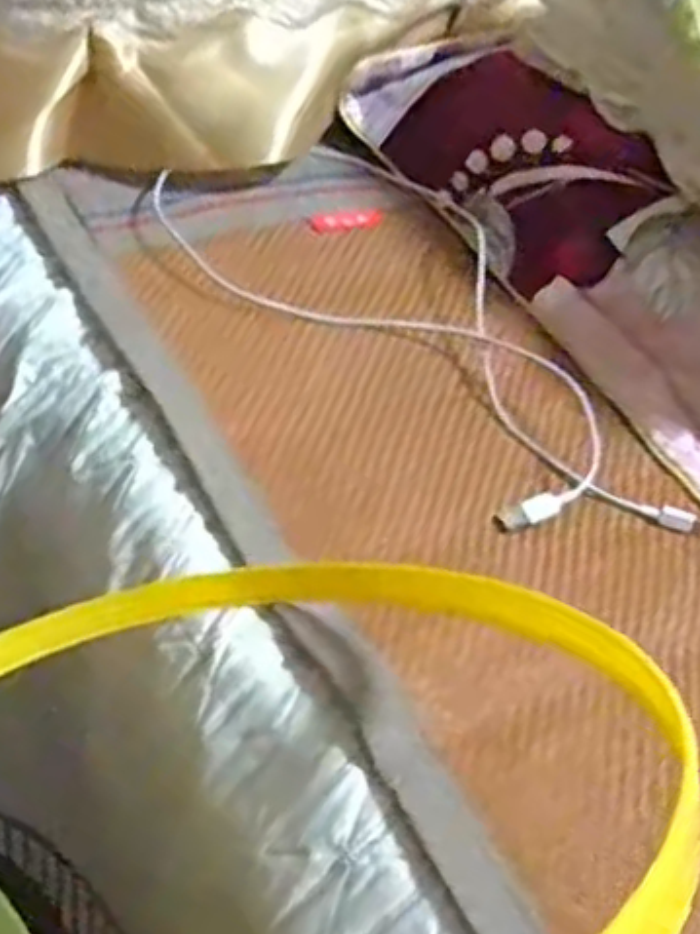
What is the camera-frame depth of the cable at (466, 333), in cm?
64.0
